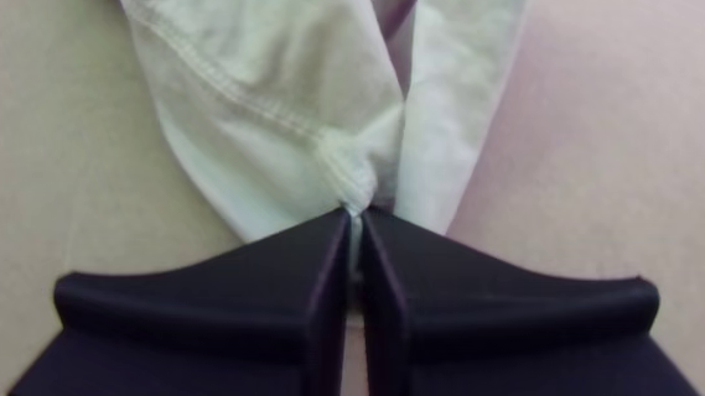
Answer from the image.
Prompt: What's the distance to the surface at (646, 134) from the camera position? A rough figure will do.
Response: about 16 cm

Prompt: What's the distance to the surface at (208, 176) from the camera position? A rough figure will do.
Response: about 12 cm

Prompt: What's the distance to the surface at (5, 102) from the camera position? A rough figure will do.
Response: about 12 cm

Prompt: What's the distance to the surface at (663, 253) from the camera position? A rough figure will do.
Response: about 14 cm

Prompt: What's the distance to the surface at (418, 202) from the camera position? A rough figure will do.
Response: about 11 cm

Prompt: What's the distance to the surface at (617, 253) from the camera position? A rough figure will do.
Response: about 14 cm

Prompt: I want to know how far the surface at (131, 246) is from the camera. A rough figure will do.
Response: about 12 cm

